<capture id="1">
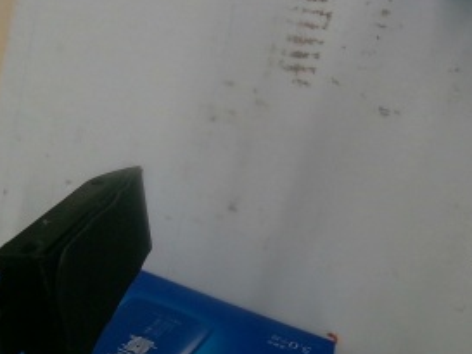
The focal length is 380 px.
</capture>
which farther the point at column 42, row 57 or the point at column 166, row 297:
the point at column 42, row 57
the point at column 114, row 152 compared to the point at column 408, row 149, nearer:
the point at column 408, row 149
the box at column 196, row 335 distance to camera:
0.27 m
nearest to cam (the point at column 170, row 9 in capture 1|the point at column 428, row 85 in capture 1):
the point at column 428, row 85 in capture 1
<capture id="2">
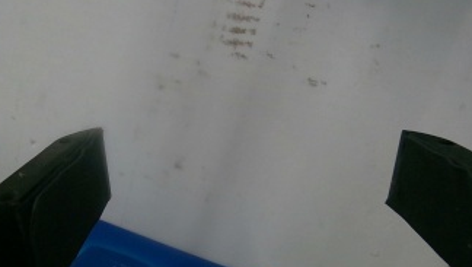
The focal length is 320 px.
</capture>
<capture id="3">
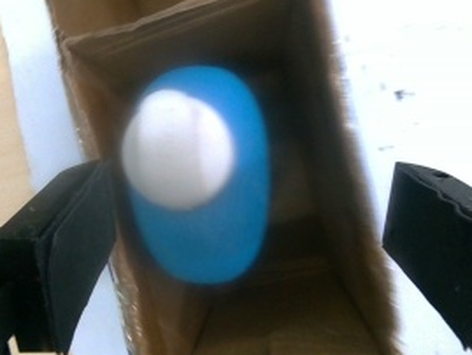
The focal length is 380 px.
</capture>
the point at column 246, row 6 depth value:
0.15 m
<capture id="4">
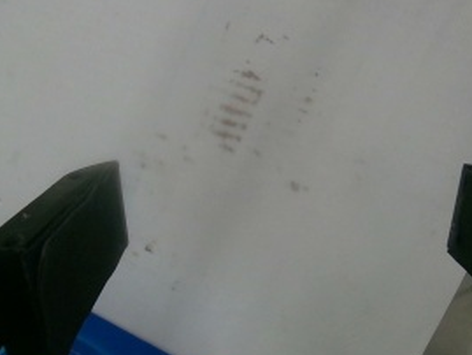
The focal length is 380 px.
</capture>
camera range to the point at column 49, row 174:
0.36 m
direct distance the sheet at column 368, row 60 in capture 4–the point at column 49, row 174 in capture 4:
0.31 m
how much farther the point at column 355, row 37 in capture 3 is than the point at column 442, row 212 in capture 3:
0.21 m
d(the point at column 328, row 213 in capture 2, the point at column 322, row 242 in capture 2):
0.03 m
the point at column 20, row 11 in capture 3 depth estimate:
0.32 m
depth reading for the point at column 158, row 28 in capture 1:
0.32 m
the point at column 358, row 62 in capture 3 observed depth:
0.29 m
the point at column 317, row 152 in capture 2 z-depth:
0.29 m
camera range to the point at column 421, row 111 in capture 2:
0.27 m
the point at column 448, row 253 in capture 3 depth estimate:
0.08 m
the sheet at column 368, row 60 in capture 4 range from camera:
0.31 m
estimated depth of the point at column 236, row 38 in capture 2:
0.28 m
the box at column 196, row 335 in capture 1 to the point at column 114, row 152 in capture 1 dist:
0.17 m
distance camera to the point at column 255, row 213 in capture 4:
0.34 m
